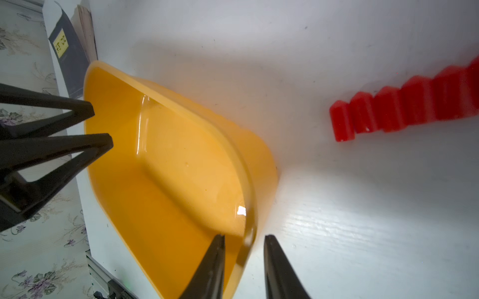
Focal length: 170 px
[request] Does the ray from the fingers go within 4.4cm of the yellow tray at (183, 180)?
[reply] No
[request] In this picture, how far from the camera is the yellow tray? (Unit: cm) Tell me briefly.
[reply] Roughly 21.1cm.
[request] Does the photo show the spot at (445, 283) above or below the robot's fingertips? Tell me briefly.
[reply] In the photo, the spot at (445, 283) is below the robot's fingertips.
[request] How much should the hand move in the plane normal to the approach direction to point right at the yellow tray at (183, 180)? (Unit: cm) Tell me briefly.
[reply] Move 7.2cm to the left and 3.9cm down.
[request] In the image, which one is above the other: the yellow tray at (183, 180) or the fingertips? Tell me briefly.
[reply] In the image, the yellow tray at (183, 180) is above the fingertips.
